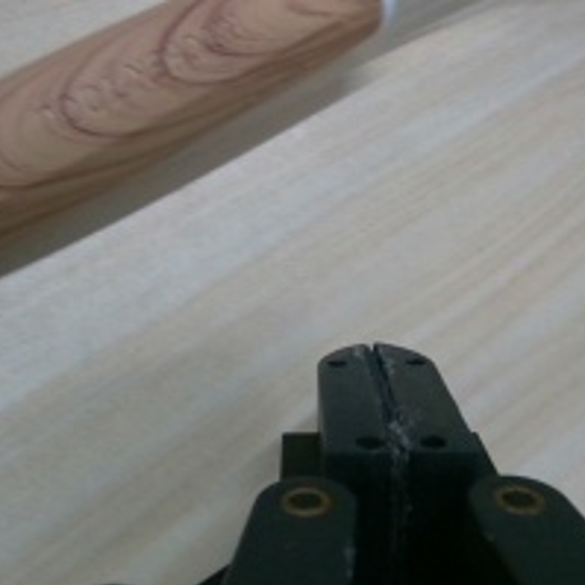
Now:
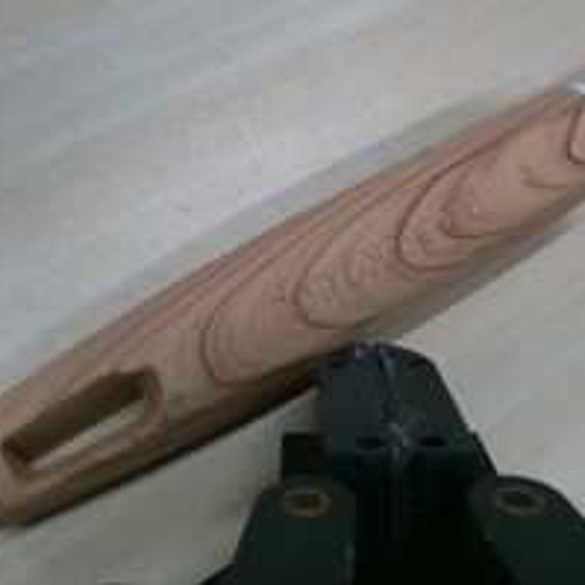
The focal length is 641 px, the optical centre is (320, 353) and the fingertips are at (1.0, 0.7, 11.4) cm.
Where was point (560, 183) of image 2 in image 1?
[324, 10]
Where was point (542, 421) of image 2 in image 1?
[329, 241]
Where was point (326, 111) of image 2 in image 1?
out of view
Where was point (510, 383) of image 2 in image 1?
[295, 205]
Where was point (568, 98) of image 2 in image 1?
out of view
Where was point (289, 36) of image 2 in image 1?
out of view
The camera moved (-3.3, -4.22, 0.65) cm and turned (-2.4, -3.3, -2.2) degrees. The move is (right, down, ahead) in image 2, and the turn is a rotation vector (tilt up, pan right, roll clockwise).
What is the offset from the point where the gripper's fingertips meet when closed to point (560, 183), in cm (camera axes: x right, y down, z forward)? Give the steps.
Same point in image 1: (324, 10)
Lens distortion: small
With the camera's turn undone = (324, 10) rotated by (2.4, 3.3, 2.2) degrees = (376, -25)
Disparity in y = -25 - 183 = -208 px
Pixels from centre = -25 - 353 = -378 px
Depth = (focal length × move down - pixels from centre × move ahead) / disparity = (641 × (-4.22) - (-378) × 0.65) / (-208) = (-2705.02 - (-245.7)) / (-208) = -2459.32 / (-208) = 11.8 cm
Right of the camera = (x - centre x) × depth / focal length = (560 - 320) × 11.8 / 641 = 4.4 cm
Down from the camera = (y - centre y) × depth / focal length = (183 - 353) × 11.8 / 641 = -3.1 cm
Offset = (right, down, depth) - fingertips = (4.4, -3.1, 11.8) - (1.0, 0.7, 11.4) = (3.4, -3.8, 0.4) cm
Between the fingers? no
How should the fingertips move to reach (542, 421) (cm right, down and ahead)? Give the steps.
Same point in image 1: (329, 241)
Lens distortion: small
With the camera's turn undone = (329, 241) rotated by (2.4, 3.3, 2.2) degrees = (371, 214)
Disparity in y = 214 - 421 = -207 px
Pixels from centre = 214 - 353 = -139 px
Depth = (focal length × move down - pixels from centre × move ahead) / disparity = (641 × (-4.22) - (-139) × 0.65) / (-207) = (-2705.02 - (-90.35)) / (-207) = -2614.67 / (-207) = 12.6 cm
Right of the camera = (x - centre x) × depth / focal length = (542 - 320) × 12.6 / 641 = 4.4 cm
Down from the camera = (y - centre y) × depth / focal length = (421 - 353) × 12.6 / 641 = 1.3 cm
Offset = (right, down, depth) - fingertips = (4.4, 1.3, 12.6) - (1.0, 0.7, 11.4) = (3.4, 0.6, 1.2) cm
Between the fingers? maybe
